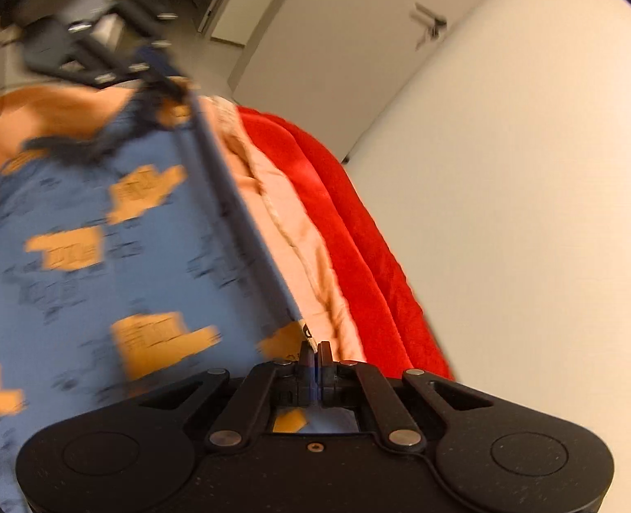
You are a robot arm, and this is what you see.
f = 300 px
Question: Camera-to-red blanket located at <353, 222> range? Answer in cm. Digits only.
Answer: 39.6

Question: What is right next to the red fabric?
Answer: The peach-coloured fabric is right next to the red fabric.

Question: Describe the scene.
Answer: A black gripper holds the edge of a blue cloth with orange patches and dark printed markings. Peach and bright red fabrics lie beyond it, beside a pale wall. A light-coloured door is in the background, and another black device is at the upper left.

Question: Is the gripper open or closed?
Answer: Closed, pinching blue fabric

